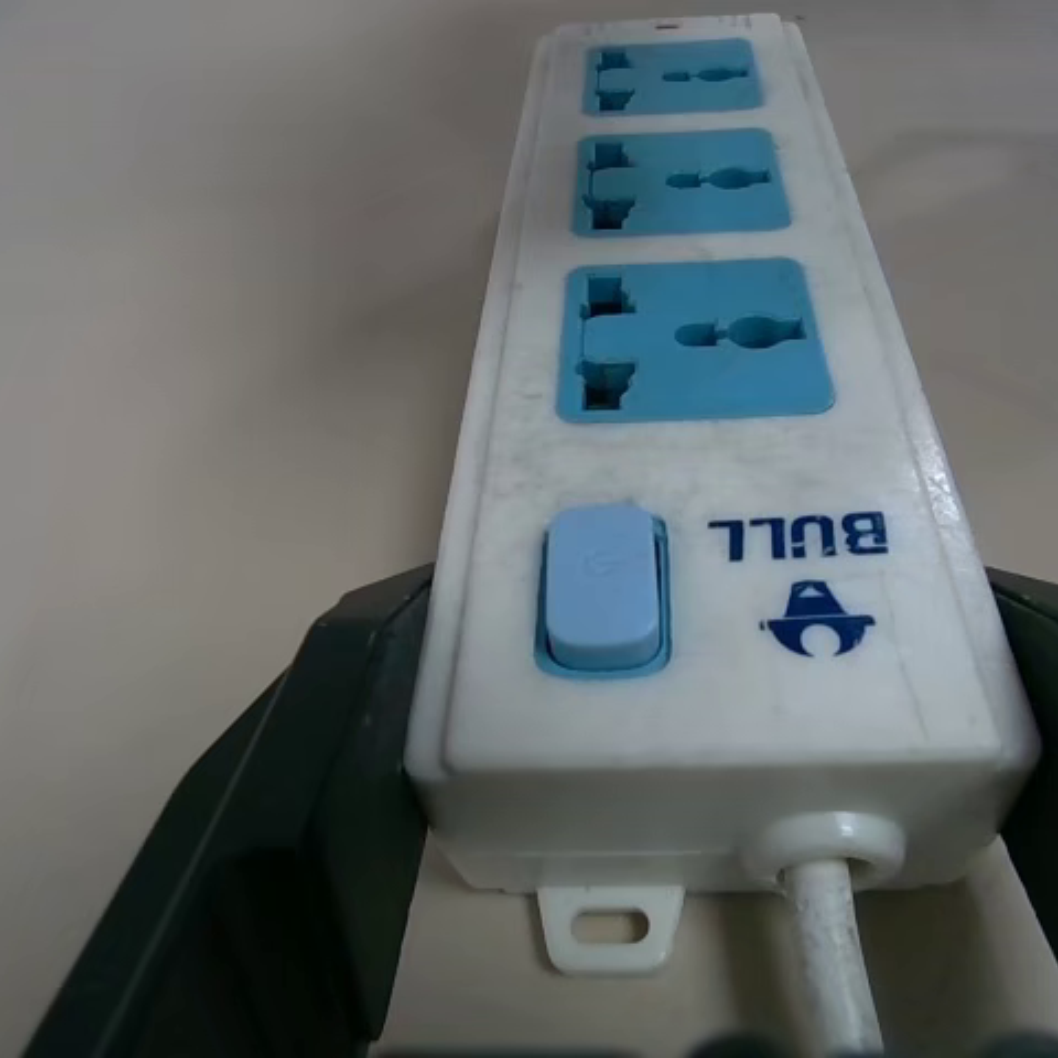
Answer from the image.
**Question:** If the power strip were tagged 'large' and the blue switch tagged 'small', would the tags be wrong?
A. no
B. yes
**Answer:** A

**Question:** Would it be a mistake to say the blue switch is bigger than the power strip?
A. yes
B. no
**Answer:** A

**Question:** If each half of the frame held a separate inventory, which half's inventory, left or right, would contain the power strip?
A. right
B. left
**Answer:** A

**Question:** For the shortest reach from an image edge to the power strip, should the arm enter from the right or left edge?
A. right
B. left
**Answer:** A

